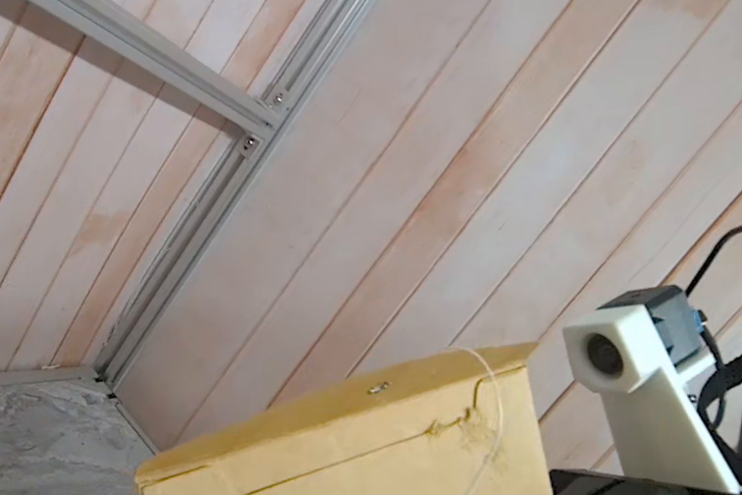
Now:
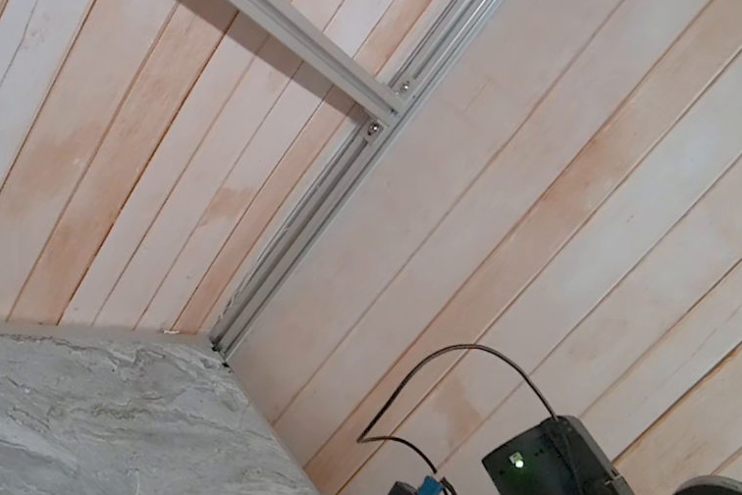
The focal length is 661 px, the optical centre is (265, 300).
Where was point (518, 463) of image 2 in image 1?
moved
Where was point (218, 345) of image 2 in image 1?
[103, 375]
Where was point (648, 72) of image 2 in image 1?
[511, 80]
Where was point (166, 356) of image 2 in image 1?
[41, 397]
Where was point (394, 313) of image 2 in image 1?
[282, 331]
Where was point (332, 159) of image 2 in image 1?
[209, 176]
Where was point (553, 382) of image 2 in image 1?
hidden
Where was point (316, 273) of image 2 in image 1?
[201, 293]
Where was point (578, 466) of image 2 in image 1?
moved
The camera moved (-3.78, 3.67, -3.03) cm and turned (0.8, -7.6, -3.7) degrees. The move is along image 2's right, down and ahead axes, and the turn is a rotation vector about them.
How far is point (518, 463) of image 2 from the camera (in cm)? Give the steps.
Same point in image 1: it moved, so can't triangulate
Estimated depth ~ 42.1 cm
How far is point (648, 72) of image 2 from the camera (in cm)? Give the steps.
Same point in image 1: (511, 80)
Lens distortion: small, but non-square pixels can throw off triangulation
Estimated depth ~ 70.6 cm
